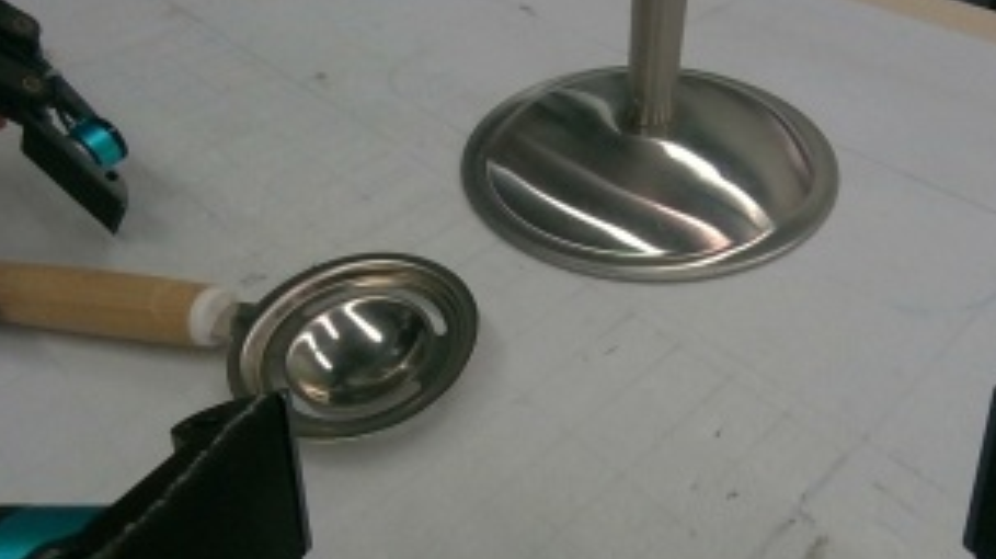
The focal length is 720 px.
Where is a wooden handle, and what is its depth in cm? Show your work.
Location: (110, 304)
Opposite edges: (77, 330), (85, 271)
Span in pixels = √((85 - 77)² + (330 - 271)²) = 60 px
Actual span ≈ 1.9 cm
Depth = focal length · actual span / span in pixels = 720 · 1.9 / 60 = 22.8 cm
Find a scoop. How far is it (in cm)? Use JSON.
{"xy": [353, 340], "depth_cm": 22.1}
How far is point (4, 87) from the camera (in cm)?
23.0
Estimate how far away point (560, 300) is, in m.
0.237
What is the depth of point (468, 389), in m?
0.213
